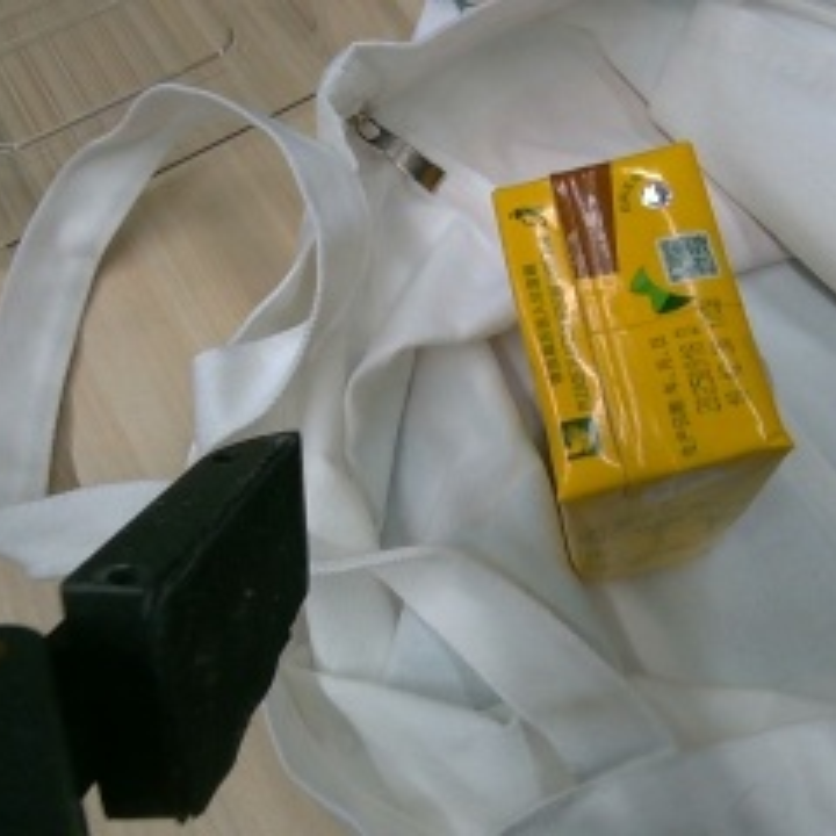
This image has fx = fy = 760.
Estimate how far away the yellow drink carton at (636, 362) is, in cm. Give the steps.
Physical size ≈ 3.8 cm
Edges: (537, 388), (749, 333)
Size in pixels = sqrt((749 - 537)^2 + (388 - 333)^2) = 219 px
Distance from the camera = focal length * physical size / size in pixels = 760 * 3.8 / 219 = 13.2 cm
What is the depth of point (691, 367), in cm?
13.0
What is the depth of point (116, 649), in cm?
6.2
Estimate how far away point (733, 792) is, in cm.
16.2
